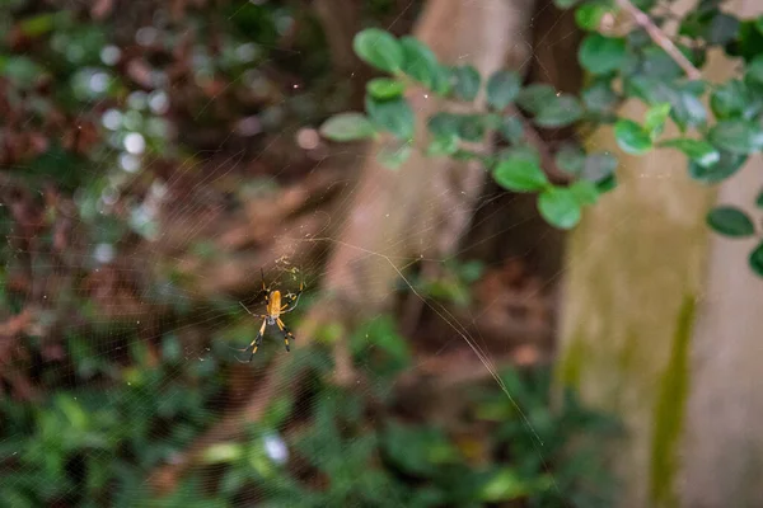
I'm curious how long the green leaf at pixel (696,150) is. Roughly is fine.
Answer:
4 cm
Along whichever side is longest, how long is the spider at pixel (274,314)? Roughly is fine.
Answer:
10 cm
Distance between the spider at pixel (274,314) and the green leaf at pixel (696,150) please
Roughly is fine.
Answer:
54 cm
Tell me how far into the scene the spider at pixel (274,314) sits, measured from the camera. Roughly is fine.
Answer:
128 cm
